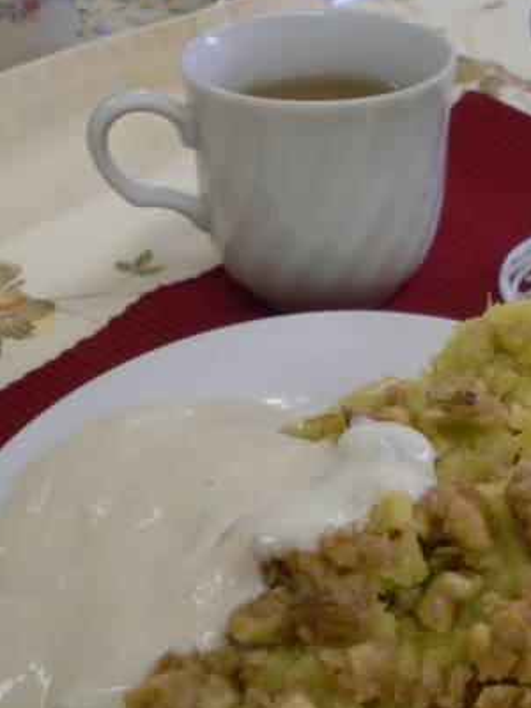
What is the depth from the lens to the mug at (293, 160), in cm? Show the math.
Opposite edges: (90, 158), (446, 158)
Actual size parallel to the image plane ≈ 12.3 cm
Size in the image = 446 - 90 = 356 px
Focal length ≈ 920 px
Distance from the camera = focal length * actual size / size in the image = 920 * 12.3 / 356 = 31.8 cm
